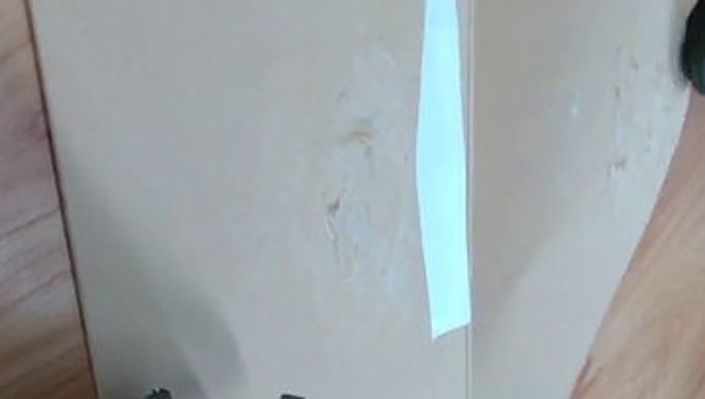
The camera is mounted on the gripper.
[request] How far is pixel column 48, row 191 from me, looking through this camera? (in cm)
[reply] 12.5
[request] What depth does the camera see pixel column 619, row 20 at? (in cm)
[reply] 25.6
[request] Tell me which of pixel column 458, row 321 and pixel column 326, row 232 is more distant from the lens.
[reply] pixel column 458, row 321
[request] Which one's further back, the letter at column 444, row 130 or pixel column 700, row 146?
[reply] pixel column 700, row 146
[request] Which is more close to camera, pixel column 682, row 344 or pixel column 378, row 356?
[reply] pixel column 378, row 356
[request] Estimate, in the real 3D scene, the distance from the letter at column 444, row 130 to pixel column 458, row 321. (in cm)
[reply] 4.9
